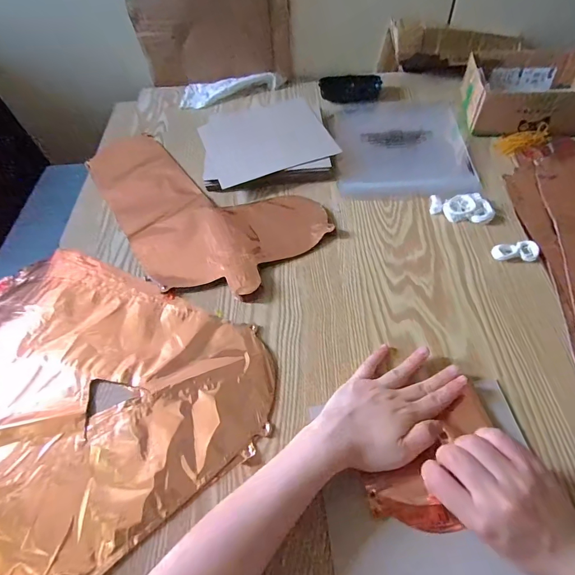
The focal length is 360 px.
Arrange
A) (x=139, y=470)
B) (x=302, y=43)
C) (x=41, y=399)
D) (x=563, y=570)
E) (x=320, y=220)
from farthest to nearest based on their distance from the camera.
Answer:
(x=302, y=43) → (x=320, y=220) → (x=41, y=399) → (x=139, y=470) → (x=563, y=570)

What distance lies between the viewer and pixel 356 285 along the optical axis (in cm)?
45.1

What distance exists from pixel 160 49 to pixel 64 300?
54.0 centimetres

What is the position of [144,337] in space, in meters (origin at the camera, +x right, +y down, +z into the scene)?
(-0.170, 0.059, 0.430)

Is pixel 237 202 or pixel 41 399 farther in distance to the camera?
pixel 237 202

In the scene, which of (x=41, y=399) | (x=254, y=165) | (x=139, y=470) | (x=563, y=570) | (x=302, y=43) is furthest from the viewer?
(x=302, y=43)

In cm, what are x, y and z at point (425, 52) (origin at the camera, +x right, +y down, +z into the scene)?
(25.1, -42.7, 65.8)

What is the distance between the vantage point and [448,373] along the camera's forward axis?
0.362 m

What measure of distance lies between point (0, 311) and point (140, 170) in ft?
0.950

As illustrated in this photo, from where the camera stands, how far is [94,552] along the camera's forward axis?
313 mm

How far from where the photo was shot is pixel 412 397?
13.55 inches

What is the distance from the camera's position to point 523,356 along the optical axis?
385 mm

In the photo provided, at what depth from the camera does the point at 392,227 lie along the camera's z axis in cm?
49.6

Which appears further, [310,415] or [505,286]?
[505,286]

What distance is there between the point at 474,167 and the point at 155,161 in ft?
1.681

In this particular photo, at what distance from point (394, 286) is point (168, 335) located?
28.0cm

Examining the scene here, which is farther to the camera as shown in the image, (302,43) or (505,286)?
(302,43)

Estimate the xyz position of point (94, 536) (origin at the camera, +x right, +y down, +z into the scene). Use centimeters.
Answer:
(-16.9, 21.9, 31.8)

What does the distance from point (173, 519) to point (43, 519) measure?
11.8cm

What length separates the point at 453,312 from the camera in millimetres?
420

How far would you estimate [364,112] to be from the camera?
650 mm

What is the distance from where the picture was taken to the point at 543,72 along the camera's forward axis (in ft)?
1.968

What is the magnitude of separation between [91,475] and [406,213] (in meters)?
0.481
